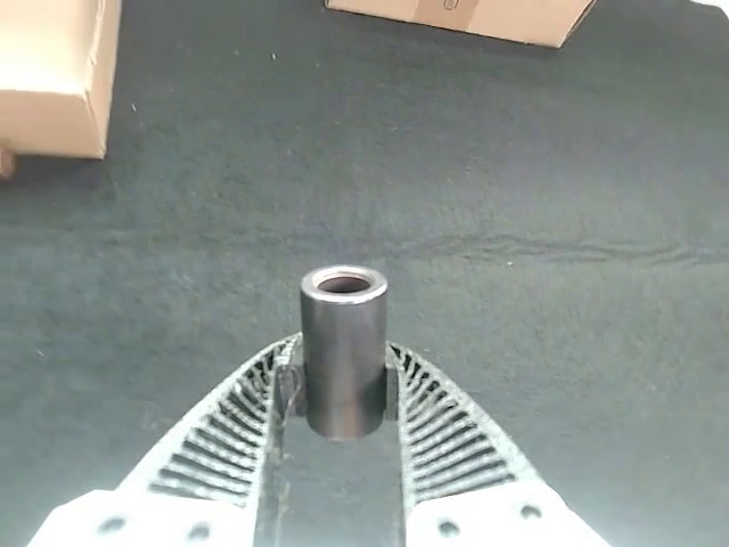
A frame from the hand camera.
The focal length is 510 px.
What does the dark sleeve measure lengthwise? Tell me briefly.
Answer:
0.041 metres end to end.
